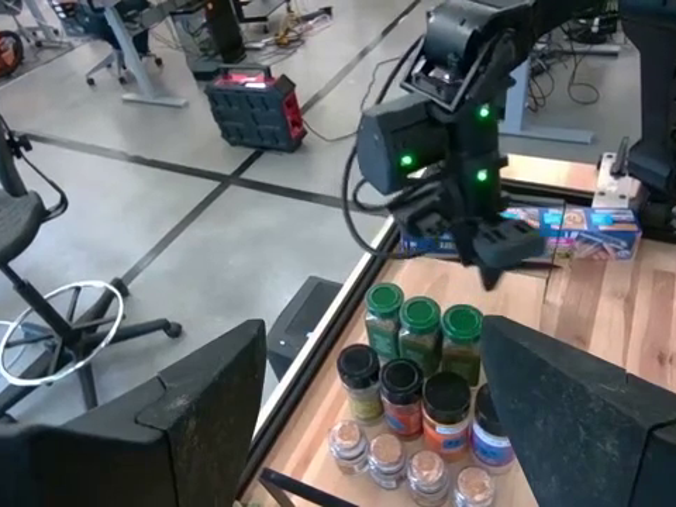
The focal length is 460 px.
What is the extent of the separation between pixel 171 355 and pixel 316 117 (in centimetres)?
182.0

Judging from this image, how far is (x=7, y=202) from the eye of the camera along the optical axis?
136.1cm

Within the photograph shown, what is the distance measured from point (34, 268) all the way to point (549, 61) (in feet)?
10.168

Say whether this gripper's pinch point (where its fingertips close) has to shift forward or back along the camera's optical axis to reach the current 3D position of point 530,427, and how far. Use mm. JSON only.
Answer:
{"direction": "back", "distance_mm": 25}

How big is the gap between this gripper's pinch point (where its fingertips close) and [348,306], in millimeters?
603

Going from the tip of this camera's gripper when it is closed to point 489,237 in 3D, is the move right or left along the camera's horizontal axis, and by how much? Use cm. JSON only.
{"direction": "right", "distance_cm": 12.8}

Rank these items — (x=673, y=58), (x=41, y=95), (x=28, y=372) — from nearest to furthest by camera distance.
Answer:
(x=673, y=58)
(x=28, y=372)
(x=41, y=95)

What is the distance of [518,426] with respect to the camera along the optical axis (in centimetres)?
8.8

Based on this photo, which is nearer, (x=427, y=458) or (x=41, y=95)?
(x=427, y=458)

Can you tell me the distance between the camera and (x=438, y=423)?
422 mm

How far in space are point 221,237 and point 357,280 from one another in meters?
1.567

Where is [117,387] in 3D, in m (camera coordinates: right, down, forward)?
(-0.803, 0.491, 1.631)

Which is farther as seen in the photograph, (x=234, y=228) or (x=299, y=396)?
(x=234, y=228)

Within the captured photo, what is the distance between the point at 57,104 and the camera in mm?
3795

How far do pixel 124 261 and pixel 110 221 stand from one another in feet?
1.273

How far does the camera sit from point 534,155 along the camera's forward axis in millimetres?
2241

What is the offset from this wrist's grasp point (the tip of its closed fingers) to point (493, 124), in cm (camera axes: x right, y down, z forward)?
(12.7, -13.1, 28.8)

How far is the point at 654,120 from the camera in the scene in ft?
1.883

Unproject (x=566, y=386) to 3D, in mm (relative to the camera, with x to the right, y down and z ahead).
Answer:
(37, 21, 73)

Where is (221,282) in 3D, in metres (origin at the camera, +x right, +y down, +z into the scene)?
(-0.500, 0.125, 1.952)

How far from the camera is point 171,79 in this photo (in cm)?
377.6

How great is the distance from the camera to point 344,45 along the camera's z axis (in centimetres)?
372.2

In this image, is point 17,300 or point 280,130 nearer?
point 17,300

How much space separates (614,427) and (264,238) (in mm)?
2103

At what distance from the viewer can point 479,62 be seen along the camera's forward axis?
0.348 metres

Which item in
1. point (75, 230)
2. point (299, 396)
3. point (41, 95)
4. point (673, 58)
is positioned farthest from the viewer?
point (41, 95)

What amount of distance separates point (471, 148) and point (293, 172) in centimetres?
215.6
